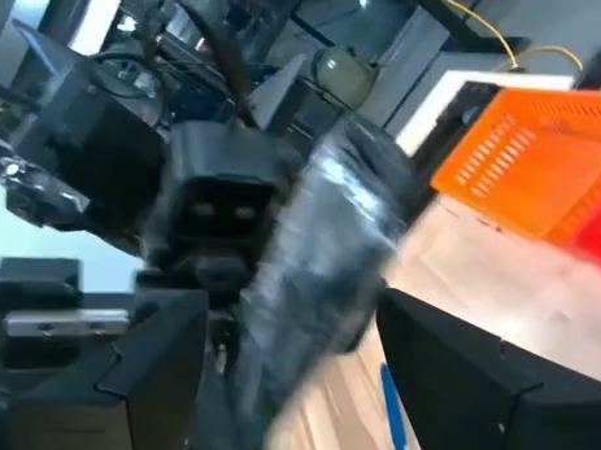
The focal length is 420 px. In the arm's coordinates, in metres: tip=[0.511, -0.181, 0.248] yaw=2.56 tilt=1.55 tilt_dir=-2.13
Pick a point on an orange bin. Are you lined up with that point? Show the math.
Orange bin: at (562, 142)
Going straight down, the gripper lands: right of the picture
Gap right in the picture ≈ 0.146 m, after correcting for the viewing angle (in raw pixels, the point is left of the landing spot)
Gap up in the picture ≈ 0.278 m
Picture right, in the arm's axes = (cos(yaw), sin(yaw)) = (cos(2.56), sin(2.56)) = (-0.836, 0.549)
Picture up, in the arm's axes = (-sin(yaw), cos(yaw)) = (-0.549, -0.836)
Move = gap right * picture right + gap up * picture up = 0.146 * (-0.836, 0.549) + 0.278 * (-0.549, -0.836) = (-0.275, -0.152) m
Goal = tip + move = (0.511, -0.181) + (-0.275, -0.152) = (0.236, -0.333) m
Distance to move = sqrt((-0.275)^2 + (-0.152)^2) = 0.314 m
Lined up (within 0.02 m)? 0.314 >= 0.02, so no
